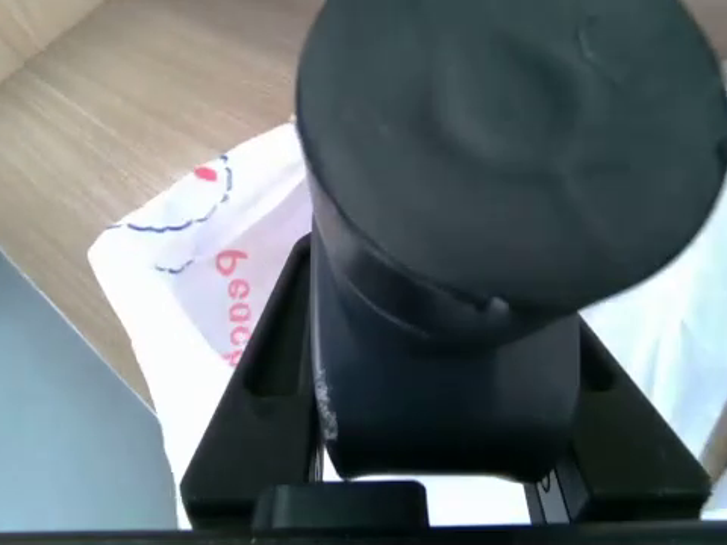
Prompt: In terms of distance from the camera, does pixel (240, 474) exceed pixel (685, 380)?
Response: no

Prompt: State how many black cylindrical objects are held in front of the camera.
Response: One

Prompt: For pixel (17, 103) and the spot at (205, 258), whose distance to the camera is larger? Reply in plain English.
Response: My answer is pixel (17, 103).

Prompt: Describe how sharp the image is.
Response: Slightly blurry

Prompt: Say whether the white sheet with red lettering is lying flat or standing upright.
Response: Lying flat

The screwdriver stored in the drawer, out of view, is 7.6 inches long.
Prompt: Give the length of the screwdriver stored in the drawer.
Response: The screwdriver is 7.6 inches long.

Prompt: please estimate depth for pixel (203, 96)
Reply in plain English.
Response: Pixel (203, 96) sits about 0.430 metres away.

